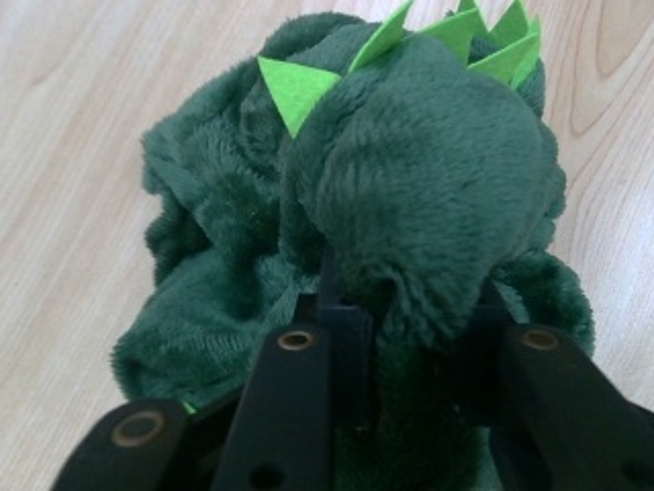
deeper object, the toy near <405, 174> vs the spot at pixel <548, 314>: spot at pixel <548, 314>
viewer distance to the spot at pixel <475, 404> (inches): 3.1
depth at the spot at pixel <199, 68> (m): 0.194
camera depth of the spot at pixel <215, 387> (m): 0.134
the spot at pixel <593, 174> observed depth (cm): 17.7
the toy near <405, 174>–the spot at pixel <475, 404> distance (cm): 4.3
